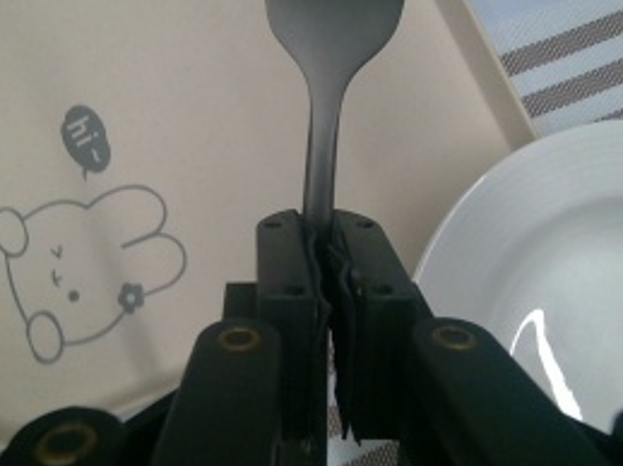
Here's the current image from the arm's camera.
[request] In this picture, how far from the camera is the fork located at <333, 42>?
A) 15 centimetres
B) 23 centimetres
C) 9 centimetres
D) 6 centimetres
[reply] C
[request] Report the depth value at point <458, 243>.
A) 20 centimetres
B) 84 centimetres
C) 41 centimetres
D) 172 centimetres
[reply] A
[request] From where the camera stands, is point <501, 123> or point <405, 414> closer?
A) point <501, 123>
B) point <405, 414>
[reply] B
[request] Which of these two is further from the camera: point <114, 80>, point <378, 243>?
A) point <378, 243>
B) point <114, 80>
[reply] B
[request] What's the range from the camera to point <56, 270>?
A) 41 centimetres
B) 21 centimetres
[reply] B
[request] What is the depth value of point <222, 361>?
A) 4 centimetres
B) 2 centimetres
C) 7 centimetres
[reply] C
